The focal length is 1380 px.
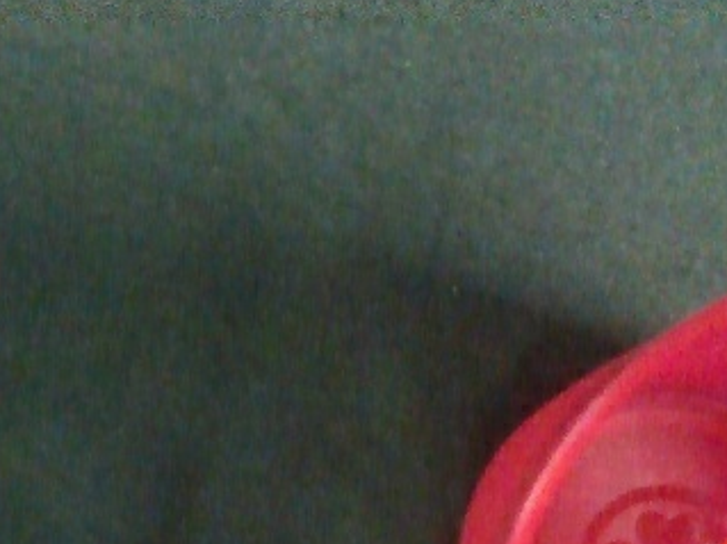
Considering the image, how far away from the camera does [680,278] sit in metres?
0.201

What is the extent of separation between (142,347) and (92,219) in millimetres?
20

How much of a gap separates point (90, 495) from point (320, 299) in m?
0.043

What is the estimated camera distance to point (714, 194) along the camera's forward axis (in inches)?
7.97

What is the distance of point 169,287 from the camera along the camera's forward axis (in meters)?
0.196

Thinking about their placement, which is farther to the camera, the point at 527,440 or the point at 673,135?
the point at 673,135

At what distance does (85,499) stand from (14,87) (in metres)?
0.060

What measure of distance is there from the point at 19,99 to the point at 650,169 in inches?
3.54

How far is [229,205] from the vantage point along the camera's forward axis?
19.8 cm

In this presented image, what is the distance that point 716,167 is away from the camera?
0.203 meters

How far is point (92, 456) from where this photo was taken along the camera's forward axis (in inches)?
7.61

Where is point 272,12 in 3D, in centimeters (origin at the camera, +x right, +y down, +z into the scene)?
(-1.3, -3.7, 20.0)

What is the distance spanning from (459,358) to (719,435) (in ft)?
0.119

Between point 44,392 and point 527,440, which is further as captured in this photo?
point 44,392

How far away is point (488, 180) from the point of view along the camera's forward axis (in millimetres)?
200

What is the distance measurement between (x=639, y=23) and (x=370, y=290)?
5.3 cm

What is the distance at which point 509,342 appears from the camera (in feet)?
0.652

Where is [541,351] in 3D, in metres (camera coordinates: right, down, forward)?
(0.025, 0.011, 0.199)

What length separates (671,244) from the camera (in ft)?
0.661

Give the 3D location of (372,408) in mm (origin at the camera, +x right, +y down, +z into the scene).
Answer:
(1, 19, 197)

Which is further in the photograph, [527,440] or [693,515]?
[693,515]
